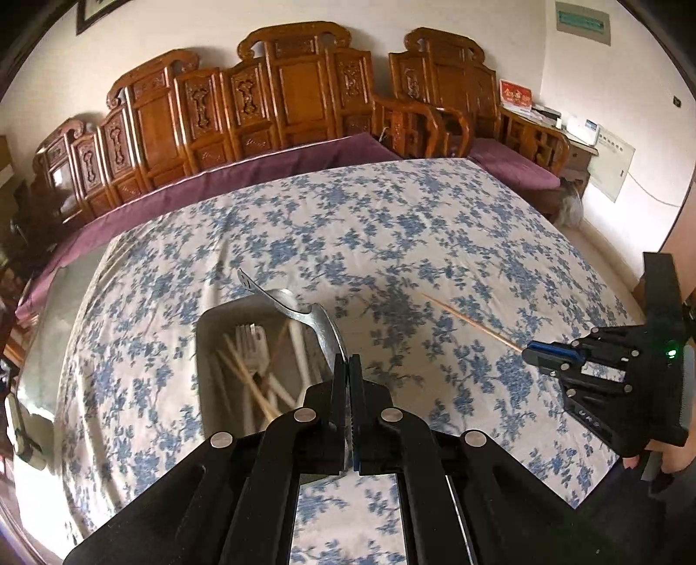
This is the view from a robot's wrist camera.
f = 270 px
Estimate depth: the surface at x=517, y=237. I need it in cm.

43.6 centimeters

Of the surface at x=185, y=125 and the surface at x=215, y=208, which sits deeper in the scene?

The surface at x=185, y=125

Tell me: the surface at x=480, y=421 or the surface at x=266, y=294, which is nearer the camera?

The surface at x=480, y=421

In terms of distance from the camera, does the surface at x=213, y=237 exceed the surface at x=196, y=273? Yes or no?

Yes

how far is the surface at x=517, y=237 from the surface at x=215, y=208 in real life
I need it in cm.

64.3 centimeters

From the surface at x=185, y=125, how far is the surface at x=266, y=294? I need it in cm.

116.0 centimeters

How much is the distance from the surface at x=196, y=273 to the surface at x=480, y=421? I need it in cm.

46.3 centimeters

